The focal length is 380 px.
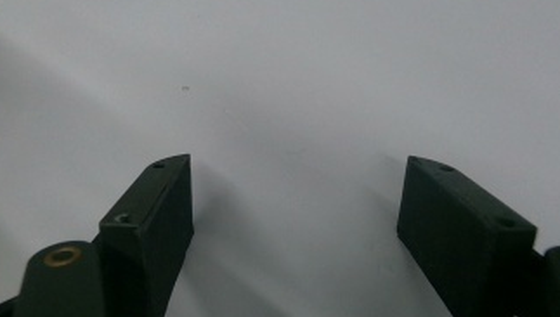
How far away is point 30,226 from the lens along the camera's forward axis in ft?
0.34

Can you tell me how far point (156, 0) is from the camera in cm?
14.3

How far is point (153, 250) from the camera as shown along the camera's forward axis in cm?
6.5

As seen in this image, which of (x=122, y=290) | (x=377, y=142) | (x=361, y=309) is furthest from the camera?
(x=377, y=142)

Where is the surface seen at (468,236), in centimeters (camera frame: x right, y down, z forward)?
(3.4, 1.4, 6.9)

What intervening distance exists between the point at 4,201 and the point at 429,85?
138 millimetres

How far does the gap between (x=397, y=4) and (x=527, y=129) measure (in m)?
0.07

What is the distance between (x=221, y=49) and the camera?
5.25 inches

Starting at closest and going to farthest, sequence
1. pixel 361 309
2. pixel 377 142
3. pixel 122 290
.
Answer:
pixel 122 290 < pixel 361 309 < pixel 377 142

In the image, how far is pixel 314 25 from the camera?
140 mm

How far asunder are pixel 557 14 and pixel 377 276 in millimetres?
126

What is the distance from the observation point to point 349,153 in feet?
0.38

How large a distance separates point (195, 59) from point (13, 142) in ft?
0.21

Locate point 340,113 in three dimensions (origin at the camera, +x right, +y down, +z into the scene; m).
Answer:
(0.019, -0.015, 0.123)

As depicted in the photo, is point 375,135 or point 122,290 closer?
point 122,290

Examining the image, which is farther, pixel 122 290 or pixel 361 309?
pixel 361 309

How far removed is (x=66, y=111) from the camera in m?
0.12

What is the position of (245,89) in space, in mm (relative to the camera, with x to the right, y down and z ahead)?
(-12, -23, 126)

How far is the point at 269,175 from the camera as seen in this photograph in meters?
0.11

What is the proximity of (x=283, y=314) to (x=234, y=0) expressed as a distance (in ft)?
0.37

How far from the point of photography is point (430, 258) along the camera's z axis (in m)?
0.08

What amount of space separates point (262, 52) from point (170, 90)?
0.115ft

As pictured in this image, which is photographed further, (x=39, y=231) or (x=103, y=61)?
(x=103, y=61)
